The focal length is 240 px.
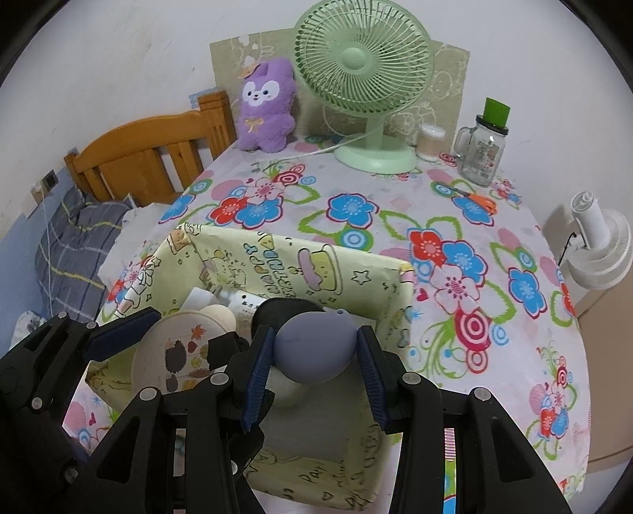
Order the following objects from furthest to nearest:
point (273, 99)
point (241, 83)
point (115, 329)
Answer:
point (241, 83), point (273, 99), point (115, 329)

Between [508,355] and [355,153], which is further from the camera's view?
[355,153]

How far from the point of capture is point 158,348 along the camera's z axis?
0.383 ft

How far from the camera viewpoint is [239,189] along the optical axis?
39.3cm

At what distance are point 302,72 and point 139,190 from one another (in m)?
0.768

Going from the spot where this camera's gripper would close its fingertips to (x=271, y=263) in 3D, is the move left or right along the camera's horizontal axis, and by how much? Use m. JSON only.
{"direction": "left", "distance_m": 0.035}

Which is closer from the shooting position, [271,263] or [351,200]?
[271,263]

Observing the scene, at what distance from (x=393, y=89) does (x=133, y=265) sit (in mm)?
458

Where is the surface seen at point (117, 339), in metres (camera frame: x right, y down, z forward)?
(-0.112, 0.039, 0.101)

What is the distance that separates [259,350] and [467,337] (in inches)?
8.79

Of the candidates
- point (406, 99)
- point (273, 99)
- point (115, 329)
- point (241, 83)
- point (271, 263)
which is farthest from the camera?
point (241, 83)

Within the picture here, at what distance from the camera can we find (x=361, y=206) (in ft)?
1.146

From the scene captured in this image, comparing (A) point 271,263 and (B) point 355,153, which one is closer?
(A) point 271,263

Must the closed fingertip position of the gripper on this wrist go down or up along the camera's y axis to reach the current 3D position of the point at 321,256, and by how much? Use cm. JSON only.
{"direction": "up", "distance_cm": 4.7}

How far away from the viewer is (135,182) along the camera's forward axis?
685 mm

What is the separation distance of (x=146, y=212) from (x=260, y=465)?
23.31 inches

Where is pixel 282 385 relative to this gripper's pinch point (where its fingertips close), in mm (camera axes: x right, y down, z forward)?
(-24, 45, 31)

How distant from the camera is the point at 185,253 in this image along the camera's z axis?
0.641ft

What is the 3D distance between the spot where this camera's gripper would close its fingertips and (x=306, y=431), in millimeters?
101

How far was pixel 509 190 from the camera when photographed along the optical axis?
1.310ft

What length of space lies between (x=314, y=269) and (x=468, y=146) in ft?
1.457

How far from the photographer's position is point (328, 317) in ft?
0.393

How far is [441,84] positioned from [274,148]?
413 mm

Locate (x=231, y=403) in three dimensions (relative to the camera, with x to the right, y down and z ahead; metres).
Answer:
(-0.028, 0.045, 0.070)

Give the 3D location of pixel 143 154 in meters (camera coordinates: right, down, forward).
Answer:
(-0.568, -0.386, 0.590)

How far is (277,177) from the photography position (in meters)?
0.411

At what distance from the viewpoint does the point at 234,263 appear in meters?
0.202
